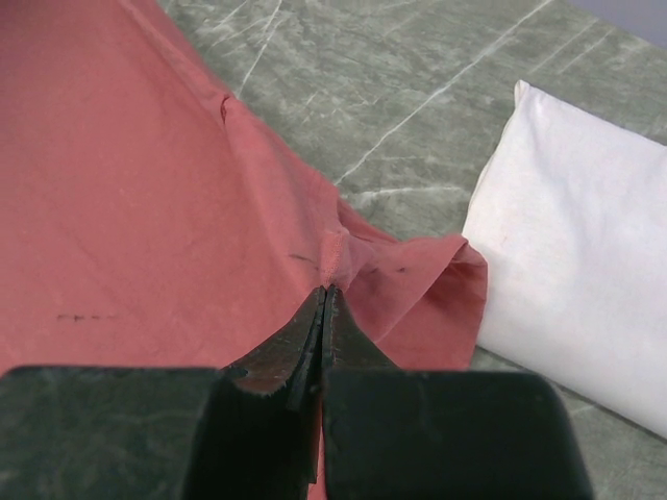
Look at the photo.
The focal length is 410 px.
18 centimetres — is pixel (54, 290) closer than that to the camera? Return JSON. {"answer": false}
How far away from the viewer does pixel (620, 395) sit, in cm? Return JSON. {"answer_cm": 28.5}
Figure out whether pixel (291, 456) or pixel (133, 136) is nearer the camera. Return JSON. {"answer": "pixel (291, 456)"}
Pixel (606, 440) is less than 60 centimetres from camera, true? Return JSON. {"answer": true}
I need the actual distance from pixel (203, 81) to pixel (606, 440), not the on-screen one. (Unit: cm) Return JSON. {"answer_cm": 43.5}
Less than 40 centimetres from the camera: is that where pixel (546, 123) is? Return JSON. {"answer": true}
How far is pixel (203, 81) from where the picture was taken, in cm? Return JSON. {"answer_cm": 36.4}
